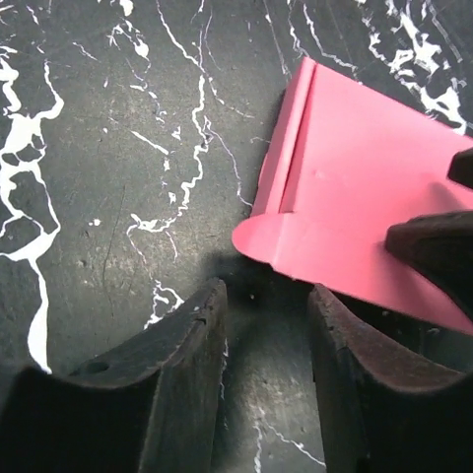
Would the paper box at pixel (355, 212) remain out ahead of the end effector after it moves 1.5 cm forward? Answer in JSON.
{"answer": true}
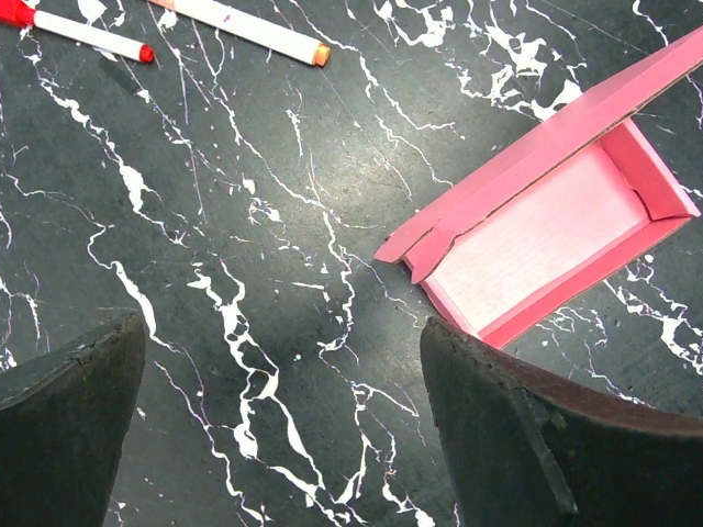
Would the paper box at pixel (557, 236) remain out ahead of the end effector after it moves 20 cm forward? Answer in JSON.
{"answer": false}
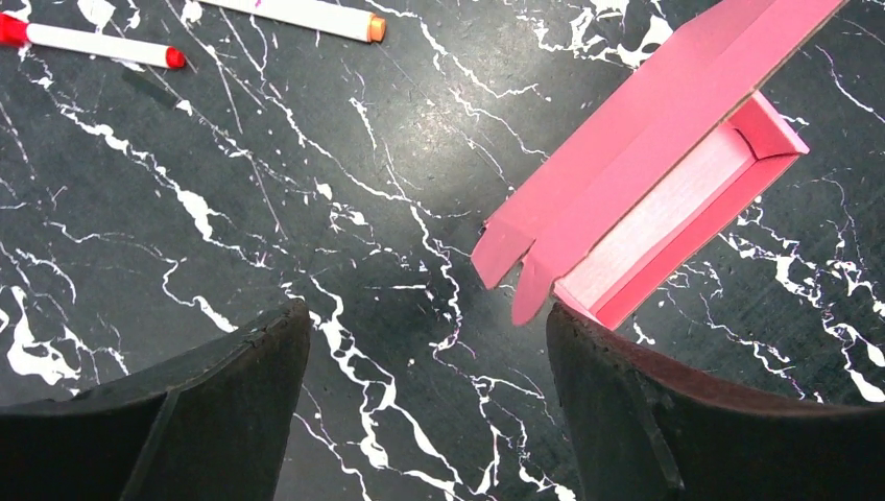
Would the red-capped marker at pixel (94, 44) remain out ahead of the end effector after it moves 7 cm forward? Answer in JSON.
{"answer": true}
